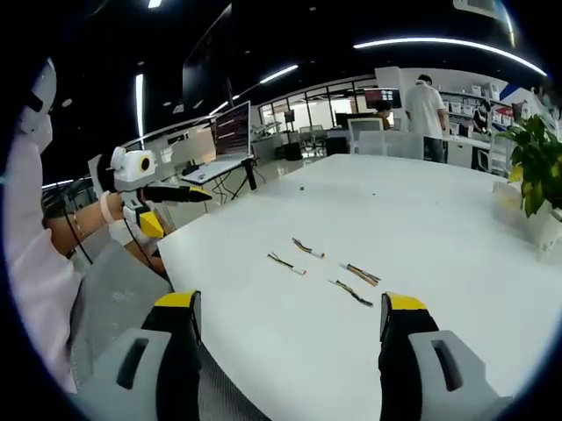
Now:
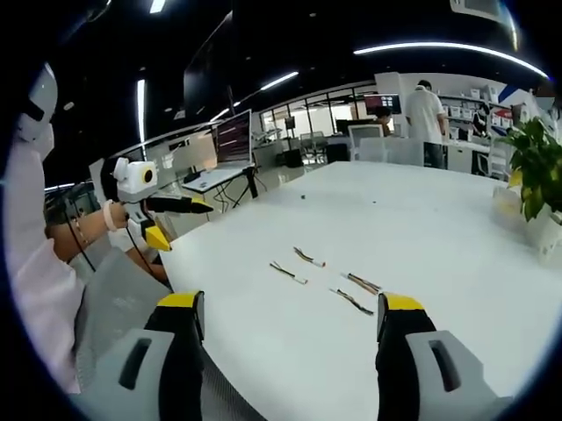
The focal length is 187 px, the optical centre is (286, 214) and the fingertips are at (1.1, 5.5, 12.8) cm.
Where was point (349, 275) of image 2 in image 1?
[348, 265]
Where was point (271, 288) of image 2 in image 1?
[269, 280]
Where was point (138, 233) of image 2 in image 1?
[133, 221]
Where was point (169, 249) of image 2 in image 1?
[162, 236]
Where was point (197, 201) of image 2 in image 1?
[195, 189]
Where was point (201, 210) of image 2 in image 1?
[199, 198]
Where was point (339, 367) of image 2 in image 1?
[338, 361]
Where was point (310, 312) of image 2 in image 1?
[308, 304]
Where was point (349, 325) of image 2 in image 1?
[349, 318]
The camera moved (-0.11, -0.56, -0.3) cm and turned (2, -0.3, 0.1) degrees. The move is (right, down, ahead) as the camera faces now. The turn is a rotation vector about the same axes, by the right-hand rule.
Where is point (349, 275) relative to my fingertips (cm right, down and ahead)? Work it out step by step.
Same point in image 1: (348, 265)
Lens distortion: small
Corrected for the turn = (348, 265) rotated by (-2, 0.3, -0.1) degrees = (350, 272)
Parallax in y = 272 - 275 = -3 px, too small to triangulate
Depth ≈ 30.7 cm
Right of the camera ≈ 11.2 cm
Down from the camera ≈ 10.9 cm
From the fingertips = (right, down, depth) - fingertips = (11.2, 10.9, 30.7) - (1.1, 5.5, 12.8) = (10.1, 5.4, 17.9) cm
If I closed now, would that point be between the fingertips? no
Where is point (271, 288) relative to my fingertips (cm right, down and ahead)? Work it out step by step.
Same point in image 1: (269, 280)
Lens distortion: small
Corrected for the turn = (269, 280) rotated by (-2, 0.3, -0.1) degrees = (270, 287)
Parallax in x = 270 - 271 = -1 px, too small to triangulate
Depth ≈ 32.1 cm
Right of the camera ≈ -2.7 cm
Down from the camera ≈ 13.7 cm
From the fingertips = (right, down, depth) - fingertips = (-2.7, 13.7, 32.1) - (1.1, 5.5, 12.8) = (-3.8, 8.2, 19.3) cm
If I closed now, would that point be between the fingertips? no
